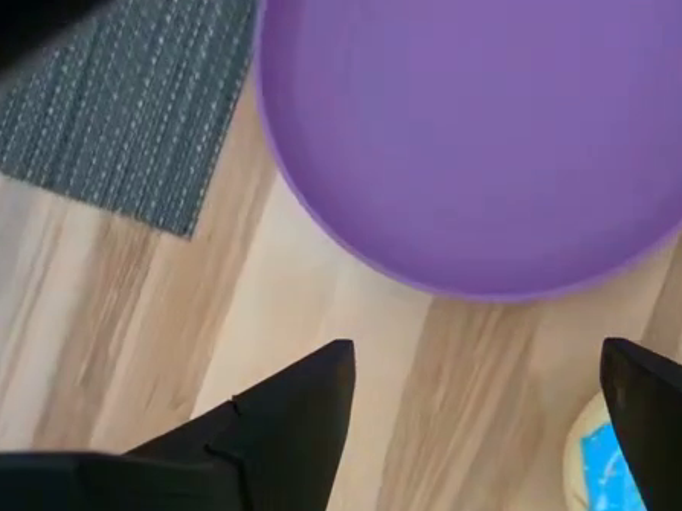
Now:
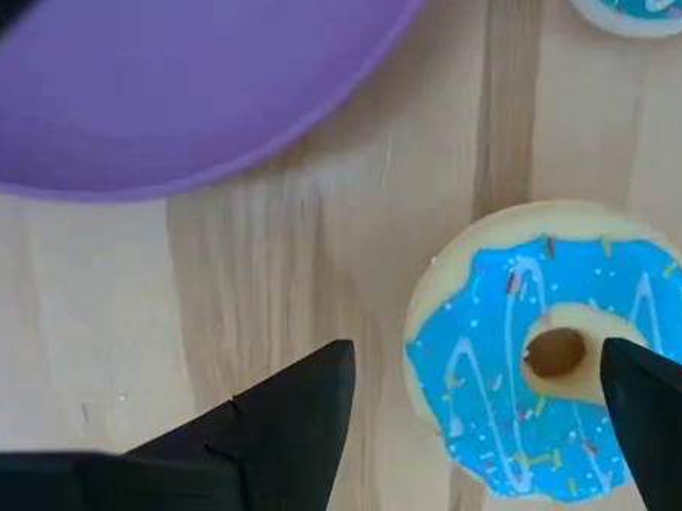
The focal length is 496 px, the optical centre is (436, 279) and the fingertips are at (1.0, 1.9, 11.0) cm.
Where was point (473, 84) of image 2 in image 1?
[654, 292]
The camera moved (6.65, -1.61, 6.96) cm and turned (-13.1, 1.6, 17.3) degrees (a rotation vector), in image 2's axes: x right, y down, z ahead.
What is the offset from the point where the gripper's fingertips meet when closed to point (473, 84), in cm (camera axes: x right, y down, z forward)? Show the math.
Same point in image 1: (654, 292)
Lens distortion: small
With the camera's turn undone = (654, 292) rotated by (13.1, -1.6, -17.3) degrees = (622, 114)
Shift in x = 622 - 473 = 149 px
Pixels from centre = 622 - 436 = 186 px
Depth = (focal length * move right - pixels from centre * move ahead) / shift = (496 * 6.65 - 186 * 6.96) / 149 = (3298.4 - 1294.56) / 149 = 2003.84 / 149 = 13.4 cm
Right of the camera = (x - centre x) * depth / focal length = (473 - 436) * 13.4 / 496 = 1.0 cm
Down from the camera = (y - centre y) * depth / focal length = (84 - 279) * 13.4 / 496 = -5.3 cm
From the fingertips = (right, down, depth) - fingertips = (1.0, -5.3, 13.4) - (1.0, 1.9, 11.0) = (0.0, -7.2, 2.4) cm
Between the fingers? no
